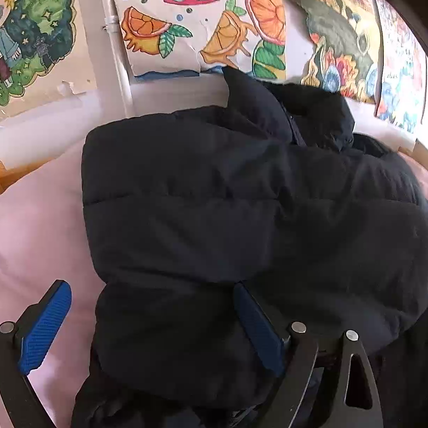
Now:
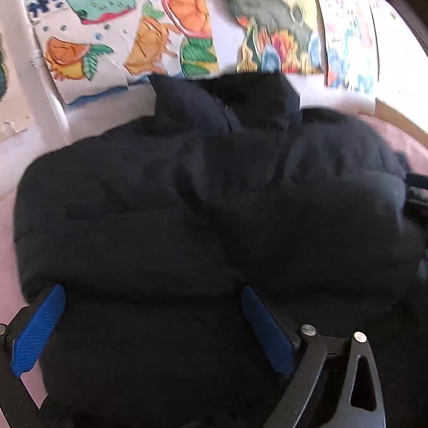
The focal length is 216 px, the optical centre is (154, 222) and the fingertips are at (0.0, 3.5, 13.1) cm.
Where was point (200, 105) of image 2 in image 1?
[270, 108]
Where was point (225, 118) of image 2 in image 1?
[290, 127]
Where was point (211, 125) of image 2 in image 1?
[279, 130]
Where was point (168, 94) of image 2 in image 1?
[243, 90]
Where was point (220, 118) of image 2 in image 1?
[286, 125]
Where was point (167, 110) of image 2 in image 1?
[240, 106]
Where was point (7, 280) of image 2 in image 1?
[63, 244]
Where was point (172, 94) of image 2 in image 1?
[246, 91]
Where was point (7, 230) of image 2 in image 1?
[68, 191]
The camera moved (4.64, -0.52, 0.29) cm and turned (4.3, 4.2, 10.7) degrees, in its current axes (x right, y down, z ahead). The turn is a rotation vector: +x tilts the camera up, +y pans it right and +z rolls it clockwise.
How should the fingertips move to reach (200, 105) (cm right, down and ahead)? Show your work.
In image 1: (270, 108)
Lens distortion: too large to triangulate
Depth by eye ≈ 24.0 cm
Right of the camera ≈ 5.8 cm
Down from the camera ≈ -14.8 cm
From the fingertips = (right, down, depth) − fingertips = (5.8, -14.8, 24.0) − (0.0, 3.5, 13.1) = (5.8, -18.3, 10.9) cm
Is that point where the fingertips would close? no
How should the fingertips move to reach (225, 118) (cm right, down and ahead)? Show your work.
In image 1: (290, 127)
Lens distortion: too large to triangulate
Depth by eye ≈ 24.8 cm
Right of the camera ≈ 9.3 cm
Down from the camera ≈ -13.5 cm
From the fingertips = (right, down, depth) − fingertips = (9.3, -13.5, 24.8) − (0.0, 3.5, 13.1) = (9.3, -17.0, 11.7) cm
Is that point where the fingertips would close? no
